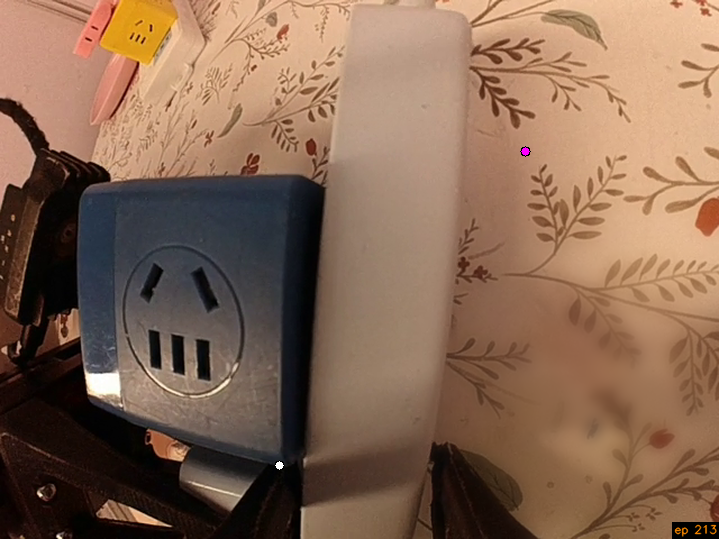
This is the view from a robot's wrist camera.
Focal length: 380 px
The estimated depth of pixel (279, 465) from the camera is 2.8 inches.
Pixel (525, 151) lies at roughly 4.3 inches from the camera.
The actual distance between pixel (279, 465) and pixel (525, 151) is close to 4.3 inches.
